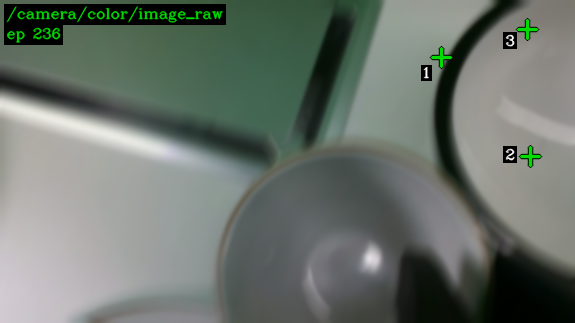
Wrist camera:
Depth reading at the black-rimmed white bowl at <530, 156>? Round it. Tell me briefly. It's 18 cm away.
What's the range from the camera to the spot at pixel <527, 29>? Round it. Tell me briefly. Roughly 16 cm.
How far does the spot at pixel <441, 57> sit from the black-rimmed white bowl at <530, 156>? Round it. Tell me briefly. About 6 cm.
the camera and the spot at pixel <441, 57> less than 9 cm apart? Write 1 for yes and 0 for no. 0
